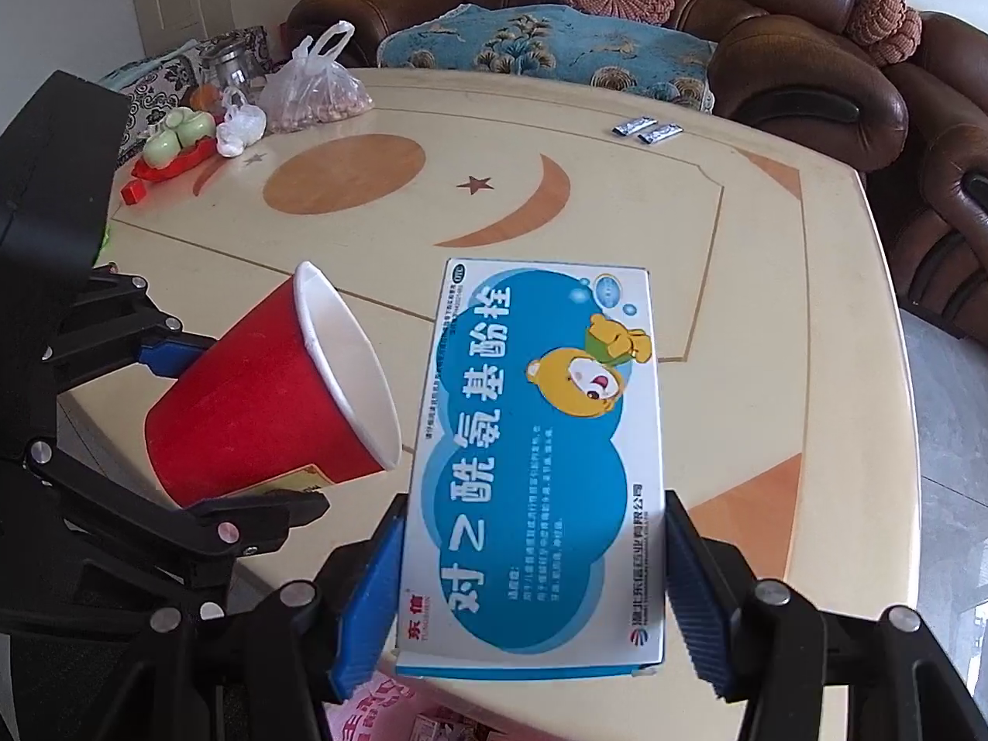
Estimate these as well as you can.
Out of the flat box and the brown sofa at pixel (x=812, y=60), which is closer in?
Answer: the flat box
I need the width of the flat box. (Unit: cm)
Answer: 5.8 centimetres
